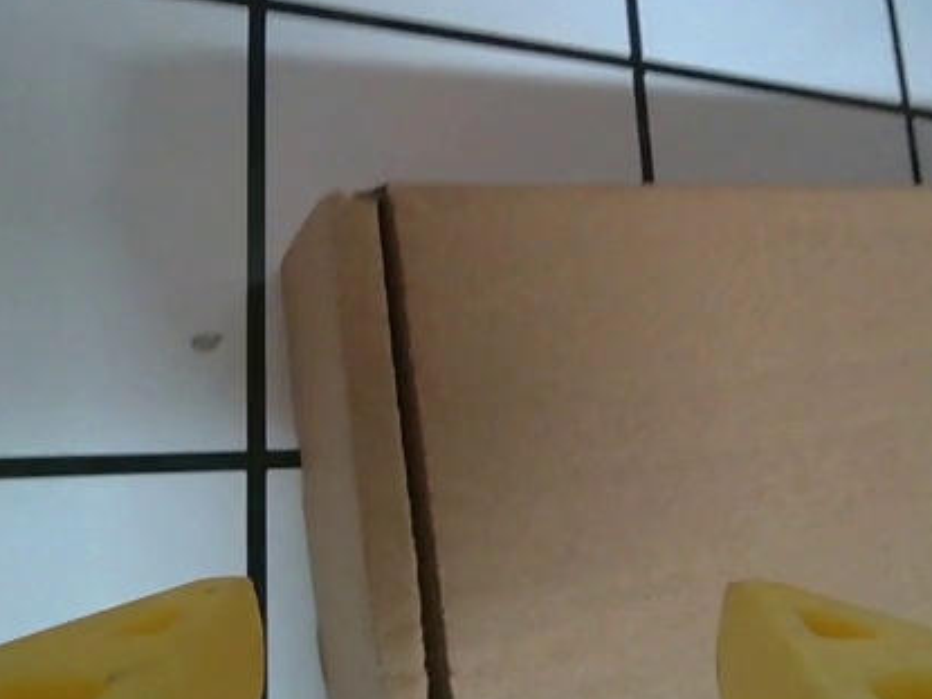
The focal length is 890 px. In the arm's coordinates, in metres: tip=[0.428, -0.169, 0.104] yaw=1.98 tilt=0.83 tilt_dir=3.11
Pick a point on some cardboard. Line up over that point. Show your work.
Cardboard: pixel (587, 407)
Going straight down, the gripper lands at: (372, 601)
Offset right in the image ≈ 0.036 m
Offset up in the image ≈ 0.030 m
Image right, in the arm's axes = (cos(yaw), sin(yaw)) = (cos(1.98), sin(1.98)) = (-0.398, 0.917)
Image up, in the arm's axes = (-sin(yaw), cos(yaw)) = (-0.917, -0.398)
Move = offset right × image right + offset up × image up = 0.036 × (-0.398, 0.917) + 0.030 × (-0.917, -0.398) = (-0.042, 0.021) m
New position = tip + move = (0.428, -0.169) + (-0.042, 0.021) = (0.386, -0.148) m
Distance to move = √((-0.042)² + 0.021²) = 0.047 m
Lined up to begin with (within 0.02 m)? 0.047 ≥ 0.02, so no
